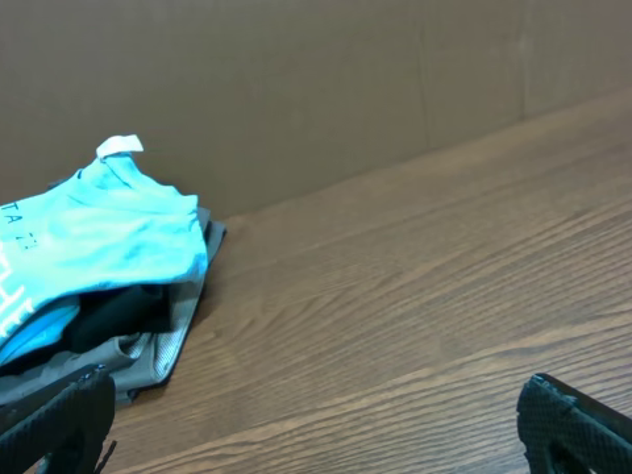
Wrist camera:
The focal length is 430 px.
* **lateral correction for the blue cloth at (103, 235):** 19.6 cm to the left
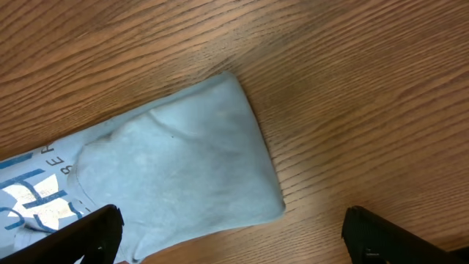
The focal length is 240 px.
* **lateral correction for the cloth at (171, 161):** 5.6 cm to the left
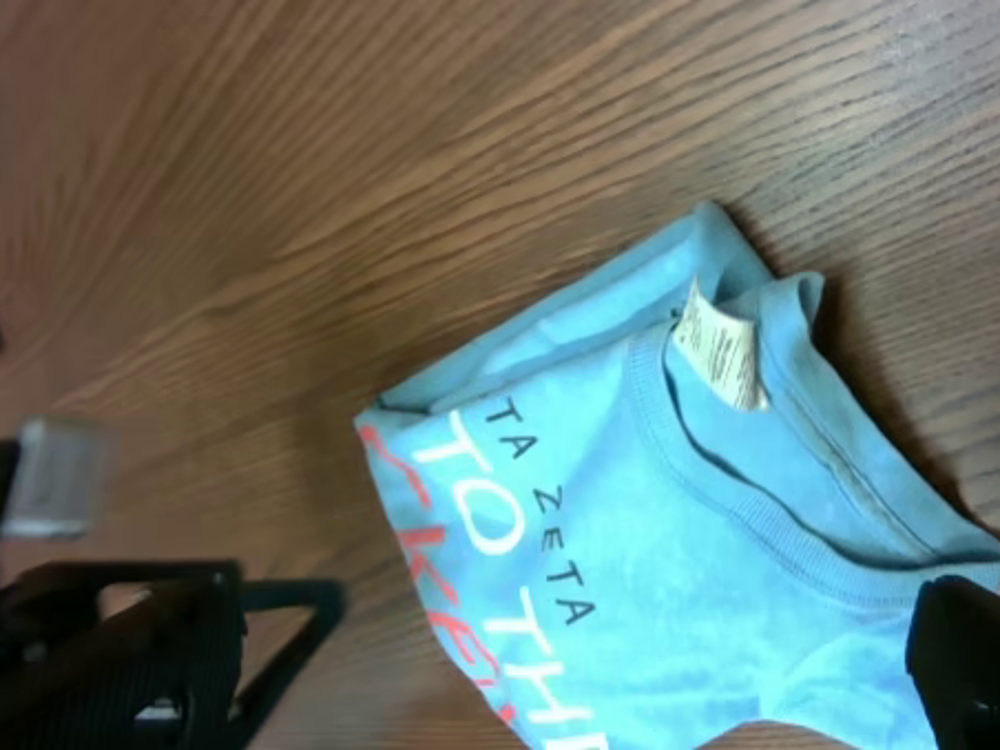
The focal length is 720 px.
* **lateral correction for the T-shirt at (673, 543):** 3.6 cm to the right
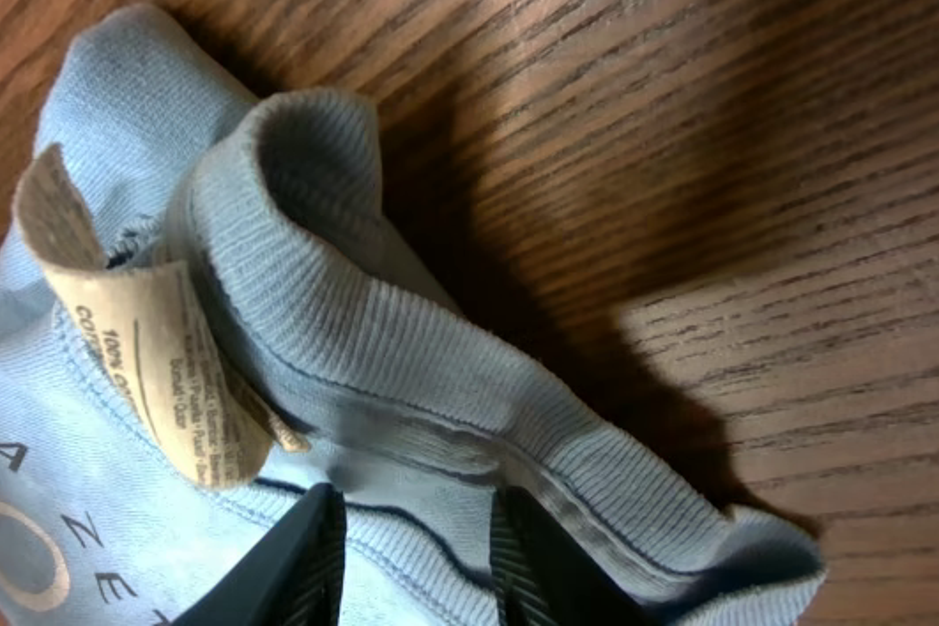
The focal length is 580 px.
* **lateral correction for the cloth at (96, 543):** 8.2 cm to the left
